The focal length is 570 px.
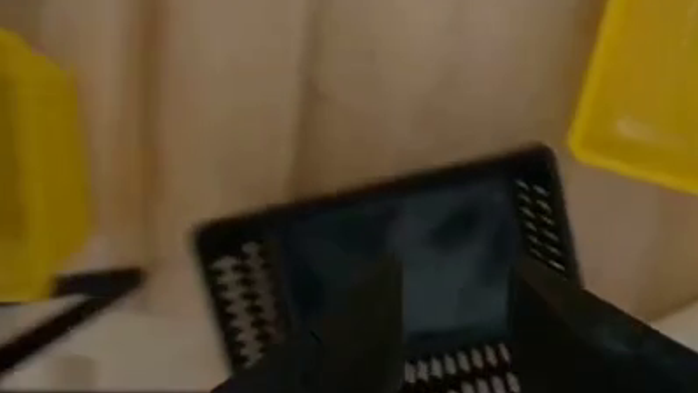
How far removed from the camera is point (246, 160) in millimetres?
295

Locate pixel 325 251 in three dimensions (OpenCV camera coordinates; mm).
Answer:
(-11, 28, 295)

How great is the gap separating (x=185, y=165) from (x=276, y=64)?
70 mm

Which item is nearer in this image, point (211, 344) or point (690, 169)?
point (690, 169)

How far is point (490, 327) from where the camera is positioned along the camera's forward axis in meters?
0.291

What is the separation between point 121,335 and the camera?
12.55 inches

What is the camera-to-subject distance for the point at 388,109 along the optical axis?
0.925 feet

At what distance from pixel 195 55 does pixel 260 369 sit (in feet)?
0.816

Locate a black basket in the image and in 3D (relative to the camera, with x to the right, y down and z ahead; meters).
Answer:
[463, 257], at (0.060, 0.031, 0.288)

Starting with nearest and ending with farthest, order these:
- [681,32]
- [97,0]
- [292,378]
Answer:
[292,378] → [681,32] → [97,0]

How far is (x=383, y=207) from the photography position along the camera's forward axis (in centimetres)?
28.8

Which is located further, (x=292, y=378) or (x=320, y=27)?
(x=320, y=27)

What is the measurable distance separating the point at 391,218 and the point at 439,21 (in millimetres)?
100

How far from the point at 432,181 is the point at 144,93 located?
150 mm

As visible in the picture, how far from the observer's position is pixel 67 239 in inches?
11.23

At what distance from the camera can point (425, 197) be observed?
0.285 metres

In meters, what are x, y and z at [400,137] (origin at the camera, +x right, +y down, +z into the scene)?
(0.027, -0.029, 0.284)

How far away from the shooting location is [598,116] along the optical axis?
0.269m
